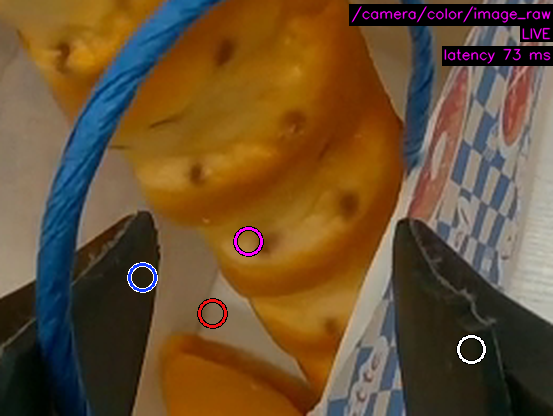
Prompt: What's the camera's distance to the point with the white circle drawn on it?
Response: 0.088 m

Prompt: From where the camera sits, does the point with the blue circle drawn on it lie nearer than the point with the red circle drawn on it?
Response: yes

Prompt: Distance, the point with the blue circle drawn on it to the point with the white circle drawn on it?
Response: 0.068 m

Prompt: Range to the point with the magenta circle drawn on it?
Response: 0.249 m

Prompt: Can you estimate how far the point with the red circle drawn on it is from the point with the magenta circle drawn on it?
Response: 0.201 m

